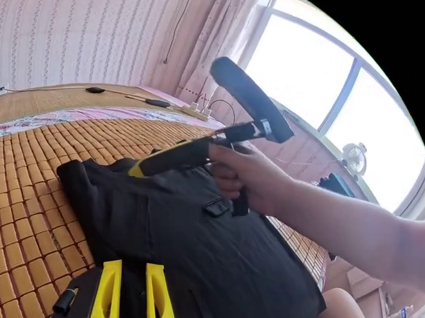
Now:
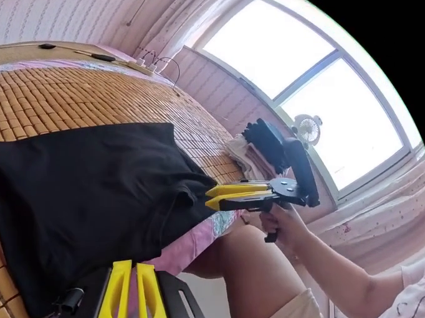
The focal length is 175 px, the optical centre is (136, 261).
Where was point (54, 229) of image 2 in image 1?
out of view
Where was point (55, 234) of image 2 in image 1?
out of view
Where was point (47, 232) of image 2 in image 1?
out of view
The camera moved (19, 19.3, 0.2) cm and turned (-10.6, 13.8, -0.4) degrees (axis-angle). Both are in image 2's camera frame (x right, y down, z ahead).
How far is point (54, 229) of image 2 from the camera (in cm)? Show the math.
In image 1: out of view, so can't triangulate
Depth ≈ 24.4 cm
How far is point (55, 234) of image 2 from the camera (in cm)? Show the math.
In image 1: out of view, so can't triangulate
Depth ≈ 24.2 cm
